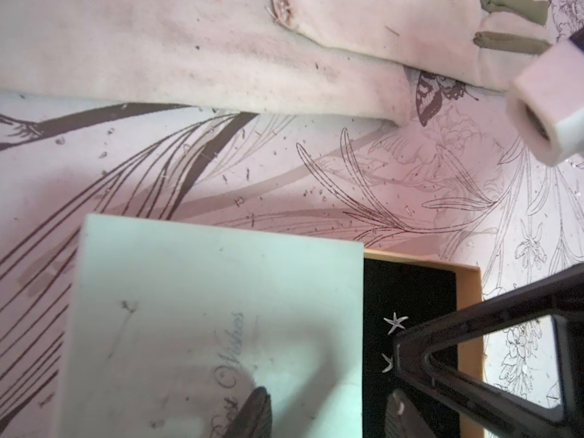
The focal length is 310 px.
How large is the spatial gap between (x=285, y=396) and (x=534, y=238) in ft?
0.75

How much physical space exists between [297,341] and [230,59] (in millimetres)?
112

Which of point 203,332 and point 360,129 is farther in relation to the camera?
point 360,129

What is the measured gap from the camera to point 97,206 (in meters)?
0.12

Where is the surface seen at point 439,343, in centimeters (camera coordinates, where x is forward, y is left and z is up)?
(11.4, -5.9, -4.6)

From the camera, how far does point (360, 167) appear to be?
0.17 m

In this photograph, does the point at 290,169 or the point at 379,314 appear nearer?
the point at 379,314

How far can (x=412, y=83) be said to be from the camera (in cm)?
19.4

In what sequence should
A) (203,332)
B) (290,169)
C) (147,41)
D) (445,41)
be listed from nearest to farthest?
(203,332)
(147,41)
(290,169)
(445,41)

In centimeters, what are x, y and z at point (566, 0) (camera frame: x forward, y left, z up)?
(29.8, -29.0, 21.5)

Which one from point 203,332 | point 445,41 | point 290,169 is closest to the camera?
point 203,332

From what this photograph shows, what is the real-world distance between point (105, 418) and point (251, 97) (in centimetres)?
11.8

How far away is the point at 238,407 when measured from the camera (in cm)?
9.5

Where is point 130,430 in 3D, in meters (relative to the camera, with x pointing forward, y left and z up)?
(0.085, 0.042, -0.053)

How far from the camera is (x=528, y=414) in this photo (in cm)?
9.5

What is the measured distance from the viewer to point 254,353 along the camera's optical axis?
9.9 cm

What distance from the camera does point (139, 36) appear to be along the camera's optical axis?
0.426 ft

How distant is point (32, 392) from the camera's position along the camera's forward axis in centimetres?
10.9

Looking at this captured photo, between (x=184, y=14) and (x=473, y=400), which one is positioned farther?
(x=184, y=14)

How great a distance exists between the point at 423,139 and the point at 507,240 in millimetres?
97

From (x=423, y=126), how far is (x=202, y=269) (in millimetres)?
162

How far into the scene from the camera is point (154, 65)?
0.13 meters

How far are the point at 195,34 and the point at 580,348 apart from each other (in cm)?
17.7
